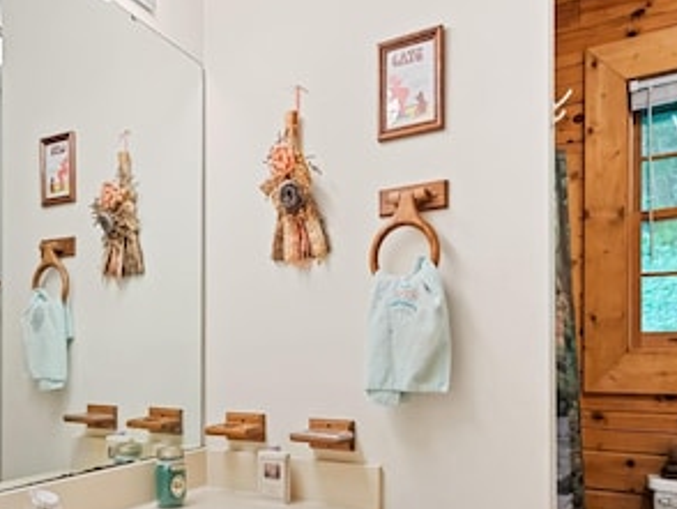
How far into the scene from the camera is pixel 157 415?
146cm

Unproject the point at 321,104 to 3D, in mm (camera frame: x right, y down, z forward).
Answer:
(-55, -351, 1547)

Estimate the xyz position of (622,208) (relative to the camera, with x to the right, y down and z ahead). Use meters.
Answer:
(1.00, -0.14, 2.34)

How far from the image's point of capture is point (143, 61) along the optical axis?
1574 millimetres

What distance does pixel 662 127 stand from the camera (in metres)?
2.40

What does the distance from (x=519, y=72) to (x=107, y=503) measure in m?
1.28

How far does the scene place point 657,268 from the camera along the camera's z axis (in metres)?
2.29

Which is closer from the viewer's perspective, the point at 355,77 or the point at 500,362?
the point at 500,362

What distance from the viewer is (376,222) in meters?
1.45

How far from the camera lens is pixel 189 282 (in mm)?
1598

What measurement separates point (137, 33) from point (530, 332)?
1.18 meters

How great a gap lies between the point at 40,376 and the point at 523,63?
3.95 ft

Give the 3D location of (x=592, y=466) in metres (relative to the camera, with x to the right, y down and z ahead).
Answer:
(0.93, 0.80, 2.25)

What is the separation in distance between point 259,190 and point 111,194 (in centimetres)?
37

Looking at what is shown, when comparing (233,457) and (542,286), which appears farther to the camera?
(233,457)

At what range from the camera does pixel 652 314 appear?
227cm

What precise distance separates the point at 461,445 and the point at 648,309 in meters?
1.30

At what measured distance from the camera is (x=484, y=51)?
1403 mm

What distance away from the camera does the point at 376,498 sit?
1.33 meters

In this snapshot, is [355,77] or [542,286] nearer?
[542,286]

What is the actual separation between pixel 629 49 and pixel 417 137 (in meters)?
1.38
